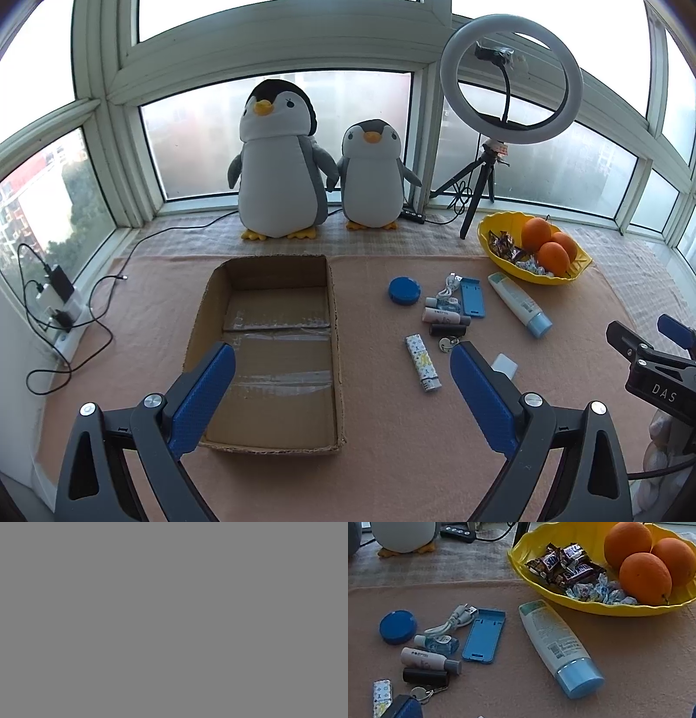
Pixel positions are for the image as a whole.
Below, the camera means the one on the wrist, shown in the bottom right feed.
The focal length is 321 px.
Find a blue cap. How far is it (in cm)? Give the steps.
Position in the image: (580, 678)
Opposite edges: (561, 688), (596, 668)
Span in pixels = √((596 − 561)² + (688 − 668)²) = 40 px
Real span ≈ 4.0 cm
Depth = focal length × real span ÷ span in pixels = 321 × 4.0 ÷ 40 = 32.1 cm
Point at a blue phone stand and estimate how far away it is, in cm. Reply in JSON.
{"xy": [484, 634], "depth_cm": 37.7}
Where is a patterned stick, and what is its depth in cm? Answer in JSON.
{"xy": [380, 697], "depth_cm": 29.3}
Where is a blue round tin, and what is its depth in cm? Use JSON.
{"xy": [397, 626], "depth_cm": 36.5}
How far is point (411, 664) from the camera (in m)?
0.33
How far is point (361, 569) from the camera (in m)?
0.47
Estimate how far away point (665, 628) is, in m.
0.41
